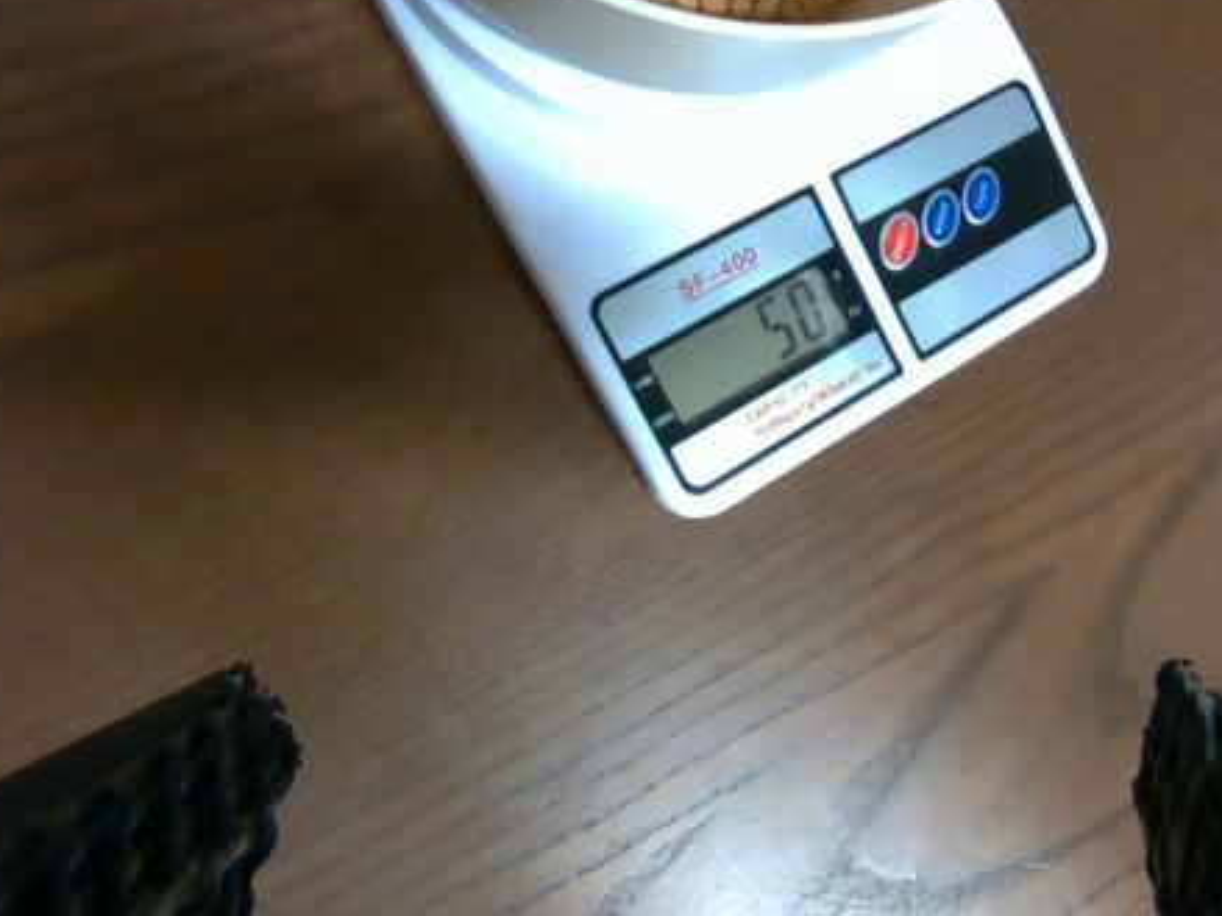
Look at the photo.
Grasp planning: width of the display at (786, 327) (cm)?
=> I'd put it at 1.9cm.
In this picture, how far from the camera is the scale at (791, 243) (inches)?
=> Roughly 9.1in.
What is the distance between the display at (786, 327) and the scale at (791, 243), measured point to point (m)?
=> That's roughly 0.022m.
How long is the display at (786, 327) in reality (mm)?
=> About 51mm.
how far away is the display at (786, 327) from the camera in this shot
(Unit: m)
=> About 0.231m.
